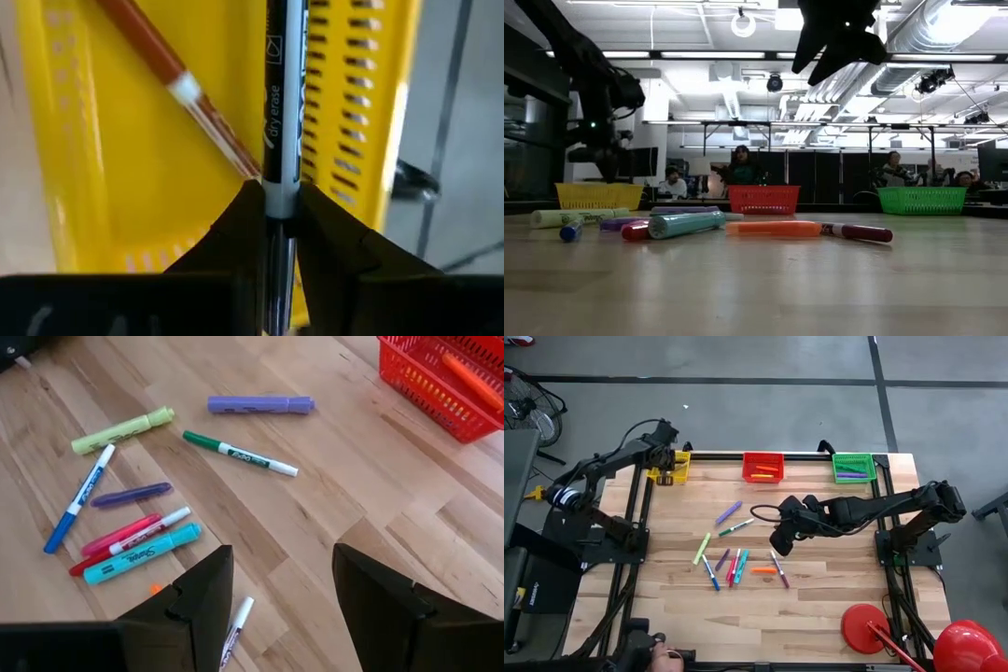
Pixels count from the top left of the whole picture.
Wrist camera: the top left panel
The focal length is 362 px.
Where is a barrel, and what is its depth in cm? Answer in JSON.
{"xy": [277, 190], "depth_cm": 8.9}
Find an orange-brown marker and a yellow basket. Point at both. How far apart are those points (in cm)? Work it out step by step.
Orange-brown marker: pixel (154, 47), depth ~ 13.0 cm
Yellow basket: pixel (125, 168), depth ~ 14.7 cm
Difference across the image ~ 4.8 cm
Depth difference = 14.7 - 13.0 = 1.7 cm
Distance = sqrt(difference across the image**2 + depth difference**2) = sqrt(4.8**2 + 1.7**2) = 5.1 cm
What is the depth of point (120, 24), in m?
0.125
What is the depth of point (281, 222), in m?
0.091
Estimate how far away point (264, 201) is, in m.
0.090
